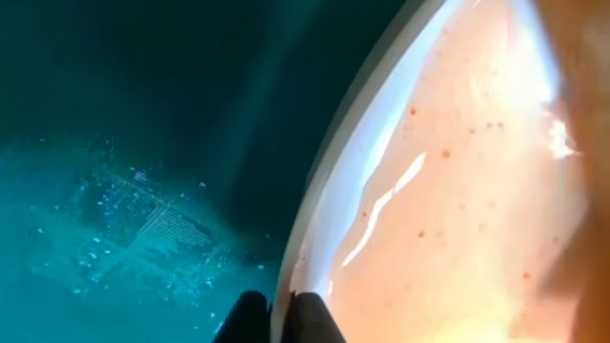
<question>Need depth of the tray floor located at (x=134, y=230) from the camera.
a) 2.2 centimeters
b) 3.7 centimeters
c) 6.0 centimeters
d) 10.0 centimeters</question>
<answer>d</answer>
<question>At what distance from the camera does the point at (x=504, y=31) appear?
a) 1.8 centimeters
b) 18.9 centimeters
c) 8.6 centimeters
d) 3.9 centimeters</question>
<answer>c</answer>
<question>What is the distance between the camera and the point at (x=576, y=147)?
a) 5.1 centimeters
b) 9.8 centimeters
c) 19.0 centimeters
d) 36.8 centimeters</question>
<answer>b</answer>
<question>camera to the point at (x=74, y=221) distance pls
a) 17.3 centimeters
b) 9.7 centimeters
c) 30.8 centimeters
d) 5.4 centimeters</question>
<answer>b</answer>
<question>Please compute the straight-line distance between the point at (x=325, y=192) and the plate located at (x=475, y=185).
a) 1.3 centimeters
b) 2.5 centimeters</question>
<answer>b</answer>
<question>What's the range from the camera to the point at (x=138, y=53)?
a) 8.2 centimeters
b) 5.2 centimeters</question>
<answer>a</answer>
